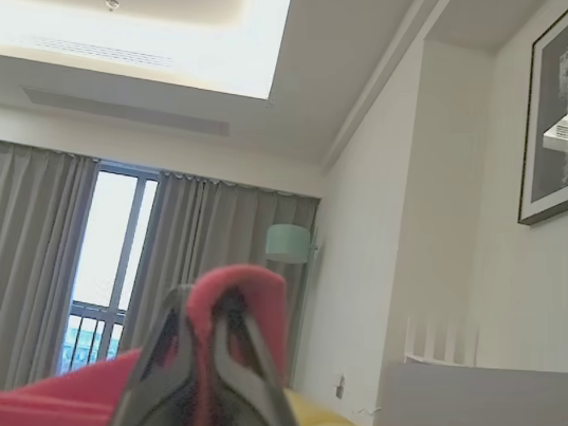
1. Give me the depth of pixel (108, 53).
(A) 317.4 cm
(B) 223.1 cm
(A)
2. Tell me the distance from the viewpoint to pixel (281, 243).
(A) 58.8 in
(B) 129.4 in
(B)
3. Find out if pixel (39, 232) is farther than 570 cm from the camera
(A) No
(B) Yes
(A)
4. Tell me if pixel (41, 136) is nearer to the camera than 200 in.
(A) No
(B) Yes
(B)
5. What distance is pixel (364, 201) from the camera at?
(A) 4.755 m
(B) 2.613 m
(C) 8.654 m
(B)
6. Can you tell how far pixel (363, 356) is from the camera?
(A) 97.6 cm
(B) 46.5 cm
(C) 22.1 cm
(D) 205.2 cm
(D)
